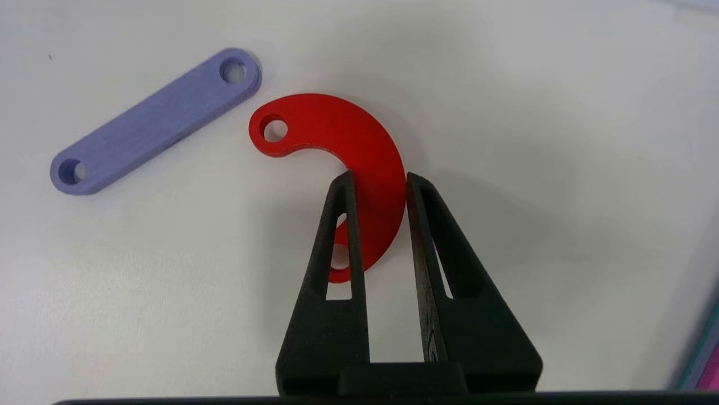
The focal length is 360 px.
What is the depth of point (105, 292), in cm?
14.1
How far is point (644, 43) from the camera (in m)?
0.144
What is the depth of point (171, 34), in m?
0.149
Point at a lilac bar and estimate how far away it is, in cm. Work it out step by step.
Position in the image: (200, 96)
Edges: (55, 187), (254, 61)
Span in the image = sqrt((254 - 55)^2 + (187 - 61)^2) = 236 px
Physical span: about 8.9 cm
Depth = focal length * physical span / span in the image = 360 * 8.9 / 236 = 13.6 cm
